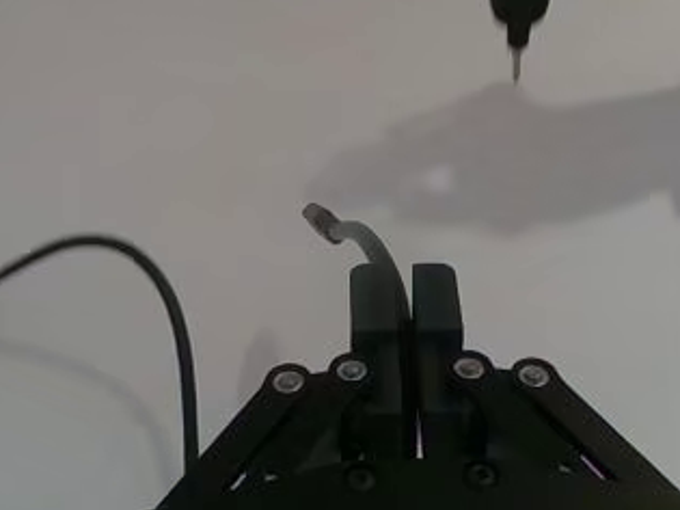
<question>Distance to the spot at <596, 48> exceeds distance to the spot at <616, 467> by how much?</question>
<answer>302 mm.</answer>
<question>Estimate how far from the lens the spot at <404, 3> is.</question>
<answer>487 mm.</answer>
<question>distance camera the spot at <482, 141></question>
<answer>396 mm.</answer>
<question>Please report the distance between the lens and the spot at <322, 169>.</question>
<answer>404 mm.</answer>
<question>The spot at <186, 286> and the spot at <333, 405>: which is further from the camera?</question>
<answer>The spot at <186, 286>.</answer>
